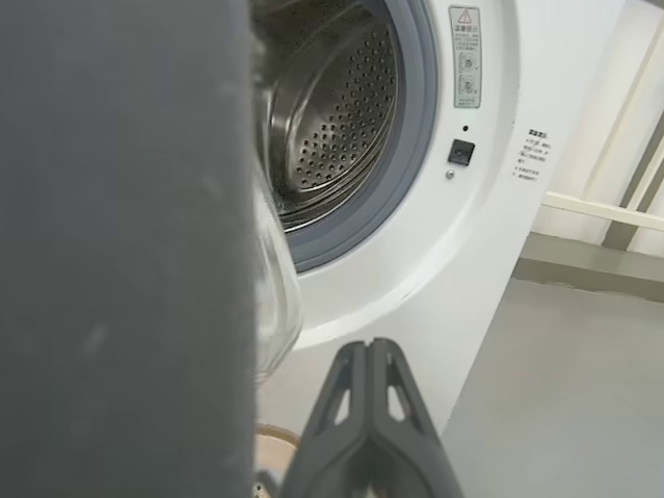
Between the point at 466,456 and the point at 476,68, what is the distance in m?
0.545

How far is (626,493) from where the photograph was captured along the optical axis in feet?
2.353

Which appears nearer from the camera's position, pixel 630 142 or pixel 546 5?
pixel 546 5

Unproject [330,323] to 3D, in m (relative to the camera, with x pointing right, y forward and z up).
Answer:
(0.000, 0.528, -0.077)

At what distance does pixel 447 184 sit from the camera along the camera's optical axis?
0.475 m

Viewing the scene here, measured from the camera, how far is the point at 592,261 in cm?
137.3

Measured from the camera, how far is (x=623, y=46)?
1.147 m

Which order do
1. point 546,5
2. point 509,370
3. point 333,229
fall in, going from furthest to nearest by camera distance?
1. point 509,370
2. point 333,229
3. point 546,5

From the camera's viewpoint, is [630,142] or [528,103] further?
[630,142]

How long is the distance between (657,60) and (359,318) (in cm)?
110.3

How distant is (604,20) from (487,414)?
2.039 ft

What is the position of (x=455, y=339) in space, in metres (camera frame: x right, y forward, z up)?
(0.131, 0.541, -0.097)

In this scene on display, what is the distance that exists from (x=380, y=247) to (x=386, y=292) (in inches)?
1.96

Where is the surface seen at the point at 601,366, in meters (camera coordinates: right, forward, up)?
(0.555, 1.020, -0.244)

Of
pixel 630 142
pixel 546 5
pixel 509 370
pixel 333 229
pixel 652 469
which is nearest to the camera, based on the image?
pixel 546 5

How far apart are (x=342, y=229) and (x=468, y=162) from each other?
0.130 meters

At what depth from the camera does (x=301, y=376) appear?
541mm

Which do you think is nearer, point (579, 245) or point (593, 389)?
point (593, 389)

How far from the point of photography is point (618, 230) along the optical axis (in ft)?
4.700

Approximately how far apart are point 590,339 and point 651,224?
1.532 ft

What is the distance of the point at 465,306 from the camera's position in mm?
522

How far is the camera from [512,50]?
16.29 inches

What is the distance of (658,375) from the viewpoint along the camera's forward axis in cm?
103.2
